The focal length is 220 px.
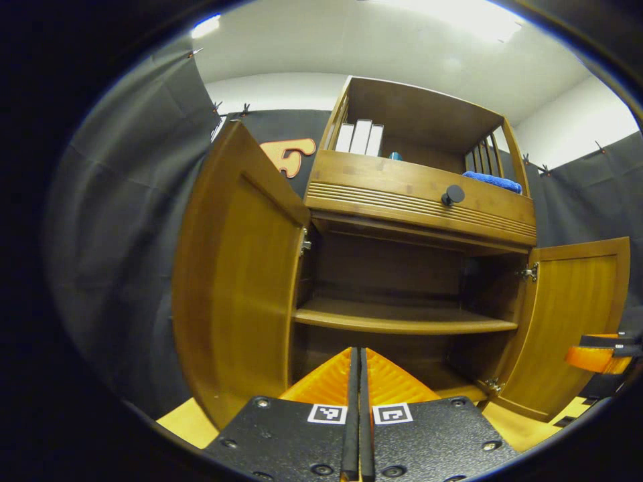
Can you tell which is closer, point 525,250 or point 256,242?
point 256,242

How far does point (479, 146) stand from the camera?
2.056ft

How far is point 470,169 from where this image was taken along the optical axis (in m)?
0.71

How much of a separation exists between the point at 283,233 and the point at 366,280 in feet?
1.67

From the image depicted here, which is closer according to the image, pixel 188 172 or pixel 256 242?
pixel 256 242

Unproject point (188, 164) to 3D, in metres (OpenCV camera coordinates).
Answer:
(-0.657, -0.406, 0.826)

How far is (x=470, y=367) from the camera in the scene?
46.4 centimetres

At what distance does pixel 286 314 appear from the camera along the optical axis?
35.3 cm

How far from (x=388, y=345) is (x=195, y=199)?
32.13 inches

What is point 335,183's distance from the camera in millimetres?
410

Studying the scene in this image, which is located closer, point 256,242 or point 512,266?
point 256,242

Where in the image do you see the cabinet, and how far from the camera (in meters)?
(418, 200), 0.386 meters

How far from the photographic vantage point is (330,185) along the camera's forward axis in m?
0.41

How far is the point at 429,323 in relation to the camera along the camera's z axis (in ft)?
1.36

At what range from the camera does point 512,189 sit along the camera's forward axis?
14.91 inches

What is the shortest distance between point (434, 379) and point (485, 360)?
0.20 m

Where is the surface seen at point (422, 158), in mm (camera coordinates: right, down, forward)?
(427, -420, 799)

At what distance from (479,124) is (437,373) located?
1.10 m
